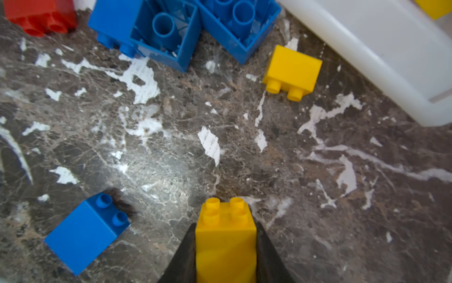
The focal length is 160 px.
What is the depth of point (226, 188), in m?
0.120
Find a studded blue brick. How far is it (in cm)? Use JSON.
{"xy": [96, 222], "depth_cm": 10.4}
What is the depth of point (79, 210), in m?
0.104
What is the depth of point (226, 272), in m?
0.078
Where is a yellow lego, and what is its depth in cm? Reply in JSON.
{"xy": [225, 232], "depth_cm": 7.7}
